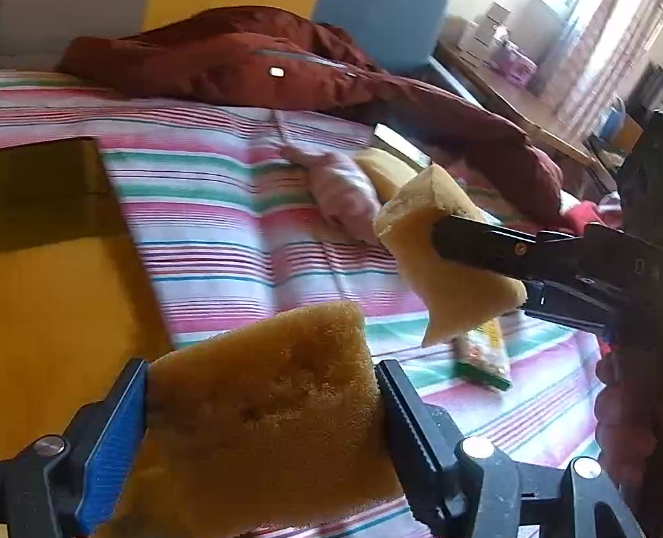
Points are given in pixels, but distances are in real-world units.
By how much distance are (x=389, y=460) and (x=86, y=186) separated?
266mm

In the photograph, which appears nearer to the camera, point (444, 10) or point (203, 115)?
point (203, 115)

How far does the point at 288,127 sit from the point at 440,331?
304mm

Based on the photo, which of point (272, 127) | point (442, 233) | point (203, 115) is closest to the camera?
point (442, 233)

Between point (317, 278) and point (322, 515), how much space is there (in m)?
0.215

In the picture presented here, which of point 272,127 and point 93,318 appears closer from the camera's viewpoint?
point 93,318

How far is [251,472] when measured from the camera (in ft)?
0.307

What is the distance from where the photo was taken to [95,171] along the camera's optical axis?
23.7cm

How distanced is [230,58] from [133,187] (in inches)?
6.78

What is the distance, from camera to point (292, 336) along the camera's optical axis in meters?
0.104

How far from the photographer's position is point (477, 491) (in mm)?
67

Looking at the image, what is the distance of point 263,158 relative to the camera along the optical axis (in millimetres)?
380

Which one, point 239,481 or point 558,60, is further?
point 558,60

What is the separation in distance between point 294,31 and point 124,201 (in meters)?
0.390

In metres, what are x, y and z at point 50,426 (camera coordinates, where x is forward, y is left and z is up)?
(0.162, 0.140, -0.084)

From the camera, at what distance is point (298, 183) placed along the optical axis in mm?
365

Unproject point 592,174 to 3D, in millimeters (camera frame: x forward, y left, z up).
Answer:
(1583, -1237, 412)

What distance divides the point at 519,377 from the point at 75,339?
35.6 cm

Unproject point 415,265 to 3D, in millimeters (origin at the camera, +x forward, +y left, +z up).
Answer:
(196, -41, 1)

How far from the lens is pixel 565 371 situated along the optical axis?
380 millimetres

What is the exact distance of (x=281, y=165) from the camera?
1.232ft

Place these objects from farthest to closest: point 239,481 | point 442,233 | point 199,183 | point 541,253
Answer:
point 199,183 > point 442,233 > point 541,253 > point 239,481

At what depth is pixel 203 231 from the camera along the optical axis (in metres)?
0.285
